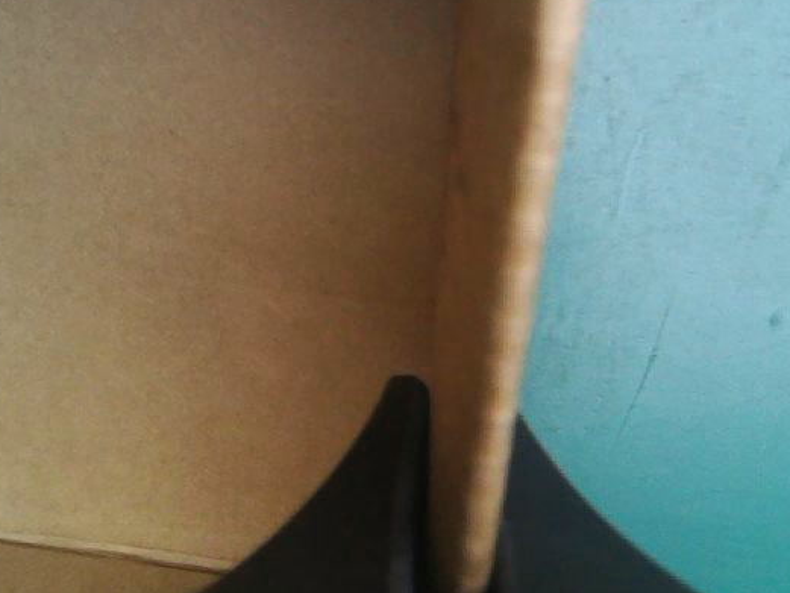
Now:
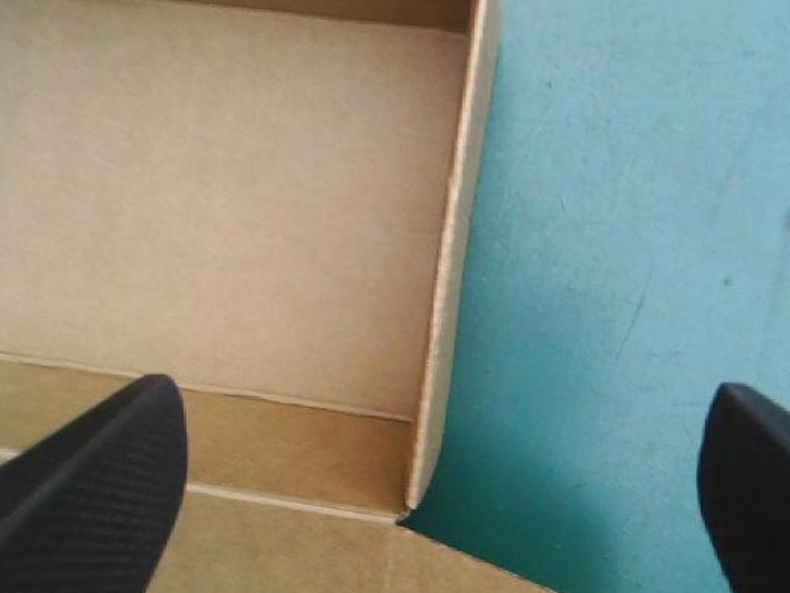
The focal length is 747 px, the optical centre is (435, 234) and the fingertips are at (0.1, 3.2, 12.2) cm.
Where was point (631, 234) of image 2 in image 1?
[640, 254]
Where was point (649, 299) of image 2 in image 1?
[665, 349]
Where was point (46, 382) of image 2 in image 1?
out of view
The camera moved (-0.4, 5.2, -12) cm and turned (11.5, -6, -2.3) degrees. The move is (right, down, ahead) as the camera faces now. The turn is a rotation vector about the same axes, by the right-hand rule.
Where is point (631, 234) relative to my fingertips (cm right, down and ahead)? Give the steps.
In image 1: (640, 254)
Lens distortion: small
With the camera's turn undone = (640, 254) rotated by (-11.5, 6, 2.3) degrees = (730, 421)
Parallax in y = 421 − 234 = 187 px
Pixels from centre = 421 − 234 = 187 px
Depth = (focal length × move down − pixels from centre × move ahead) ÷ parallax = (747 × 5.2 − 187 × (-12)) ÷ 187 = (3884.4 − (-2244)) ÷ 187 = 6128.4 ÷ 187 = 32.8 cm
Right of the camera = (x − centre x) × depth ÷ focal length = (631 − 435) × 32.8 ÷ 747 = 8.6 cm
Down from the camera = (y − centre y) × depth ÷ focal length = (234 − 234) × 32.8 ÷ 747 = 0.0 cm
From the fingertips = (right, down, depth) − fingertips = (8.6, 0.0, 32.8) − (0.1, 3.2, 12.2) = (8.5, -3.2, 20.6) cm
If I closed now, would that point be between the fingertips? no
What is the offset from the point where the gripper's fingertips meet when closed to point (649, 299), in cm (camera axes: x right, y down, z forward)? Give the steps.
In image 1: (665, 349)
Lens distortion: small
With the camera's turn undone = (665, 349) rotated by (-11.5, 6, 2.3) degrees = (761, 530)
Parallax in y = 530 − 299 = 231 px
Pixels from centre = 530 − 234 = 296 px
Depth = (focal length × move down − pixels from centre × move ahead) ÷ parallax = (747 × 5.2 − 296 × (-12)) ÷ 231 = (3884.4 − (-3552)) ÷ 231 = 7436.4 ÷ 231 = 32.2 cm
Right of the camera = (x − centre x) × depth ÷ focal length = (649 − 435) × 32.2 ÷ 747 = 9.2 cm
Down from the camera = (y − centre y) × depth ÷ focal length = (299 − 234) × 32.2 ÷ 747 = 2.8 cm
From the fingertips = (right, down, depth) − fingertips = (9.2, 2.8, 32.2) − (0.1, 3.2, 12.2) = (9.1, -0.4, 20.0) cm
If I closed now, would that point be between the fingertips? no
